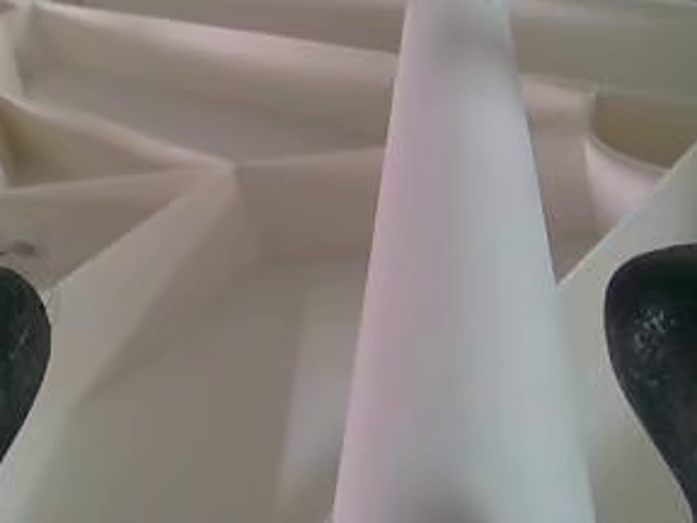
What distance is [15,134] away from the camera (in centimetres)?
37.5

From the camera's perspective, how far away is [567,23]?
0.314 metres

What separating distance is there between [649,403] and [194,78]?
315 millimetres

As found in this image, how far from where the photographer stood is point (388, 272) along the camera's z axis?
0.166 meters

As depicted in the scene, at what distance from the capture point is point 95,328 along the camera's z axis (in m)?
0.265

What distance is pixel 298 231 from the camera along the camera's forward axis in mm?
293

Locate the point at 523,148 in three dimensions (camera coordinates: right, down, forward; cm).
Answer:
(3.5, -2.3, 20.3)

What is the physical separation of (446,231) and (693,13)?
163 millimetres

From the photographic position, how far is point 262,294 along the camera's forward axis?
11.28 inches

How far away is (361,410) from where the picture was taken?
140mm

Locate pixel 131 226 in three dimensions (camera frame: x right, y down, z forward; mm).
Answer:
(-66, -11, 294)

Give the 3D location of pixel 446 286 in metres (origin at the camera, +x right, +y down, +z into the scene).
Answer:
(0.015, 0.004, 0.155)

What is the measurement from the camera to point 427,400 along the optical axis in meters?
0.132

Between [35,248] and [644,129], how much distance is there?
184 millimetres

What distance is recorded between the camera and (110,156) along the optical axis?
337 mm
